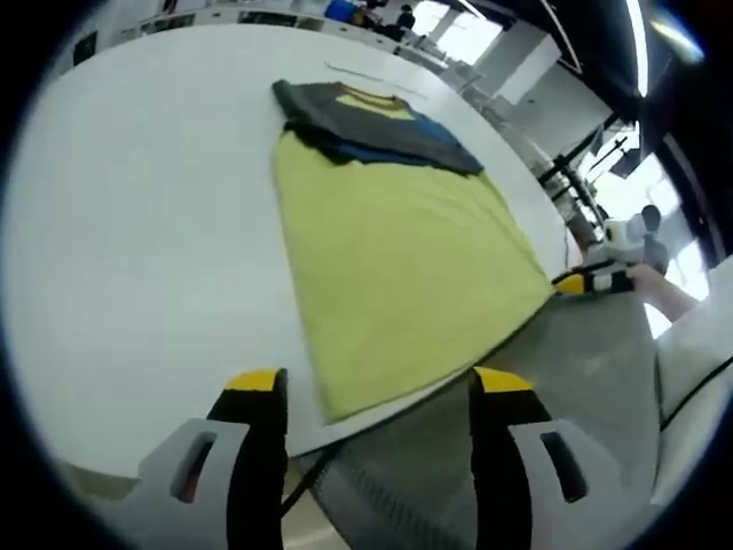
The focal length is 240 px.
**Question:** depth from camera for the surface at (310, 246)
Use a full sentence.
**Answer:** The picture puts the surface at (310, 246) at a depth of 163 millimetres.

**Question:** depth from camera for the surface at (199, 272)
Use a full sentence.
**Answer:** The picture puts the surface at (199, 272) at a depth of 119 millimetres.

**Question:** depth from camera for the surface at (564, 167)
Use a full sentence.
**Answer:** The picture puts the surface at (564, 167) at a depth of 709 millimetres.

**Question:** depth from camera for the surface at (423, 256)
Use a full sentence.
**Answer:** The picture puts the surface at (423, 256) at a depth of 210 millimetres.

